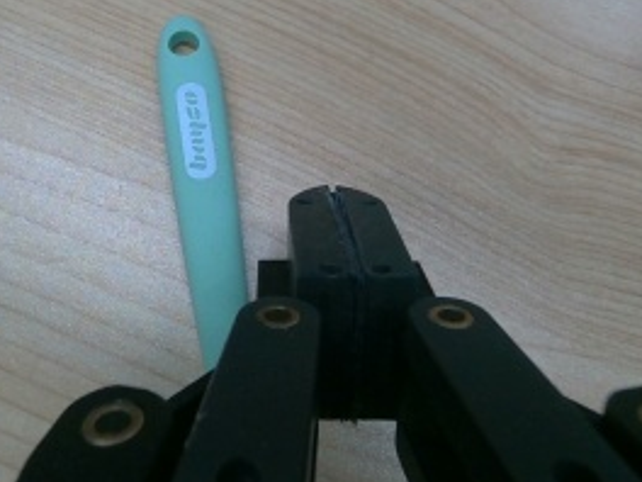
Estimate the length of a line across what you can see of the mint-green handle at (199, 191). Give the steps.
Physical size ≈ 1.4 cm
Opposite edges: (172, 195), (235, 186)
Size in the image = √((235 - 172)² + (195 - 186)²) = 64 px
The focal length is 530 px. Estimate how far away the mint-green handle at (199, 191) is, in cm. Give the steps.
Depth = focal length × physical size / size in the image = 530 × 1.4 / 64 = 11.6 cm
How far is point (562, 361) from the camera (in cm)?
12.1
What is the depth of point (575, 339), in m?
0.122
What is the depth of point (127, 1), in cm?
14.0
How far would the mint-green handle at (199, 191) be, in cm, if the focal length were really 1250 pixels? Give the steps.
Depth = focal length × physical size / size in the image = 1250 × 1.4 / 64 = 27.3 cm
